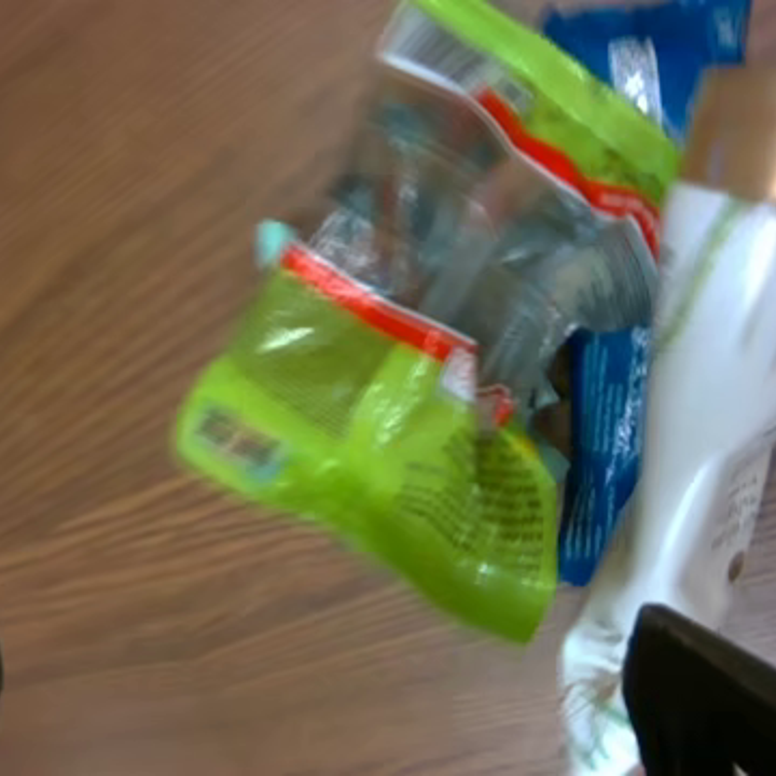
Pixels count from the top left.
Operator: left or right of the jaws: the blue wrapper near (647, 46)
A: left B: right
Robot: B
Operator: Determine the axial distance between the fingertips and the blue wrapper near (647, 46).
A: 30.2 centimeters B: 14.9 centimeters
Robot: B
